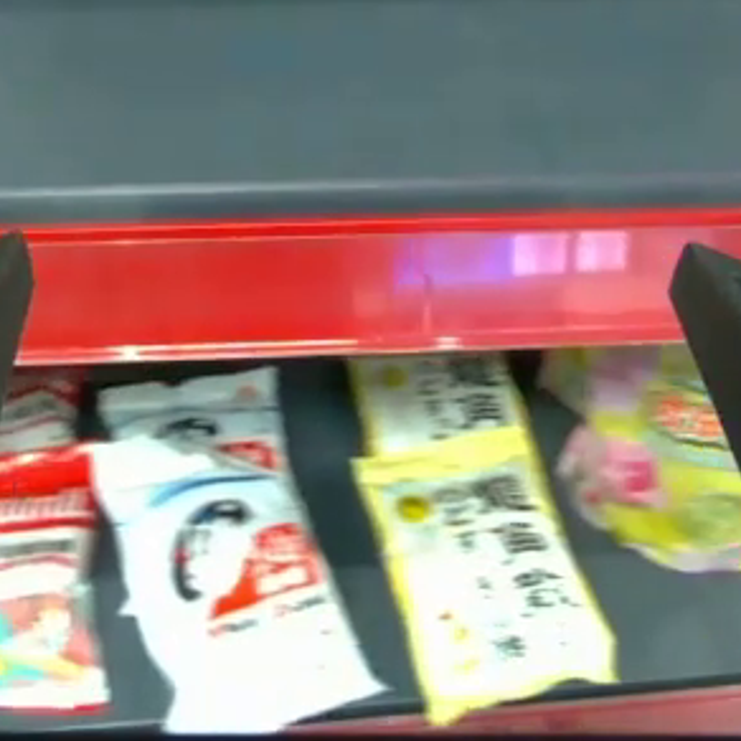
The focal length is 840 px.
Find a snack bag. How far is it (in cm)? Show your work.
Location: (496, 605)
Opposite edges: (397, 597), (564, 546)
Size in the image = sqrt((564 - 397)^2 + (597 - 546)^2) = 175 px
Physical size: about 12.1 cm
Depth = focal length * physical size / size in the image = 840 * 12.1 / 175 = 58.1 cm
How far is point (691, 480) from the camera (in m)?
0.54
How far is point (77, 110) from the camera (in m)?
0.26
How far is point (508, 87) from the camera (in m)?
0.27
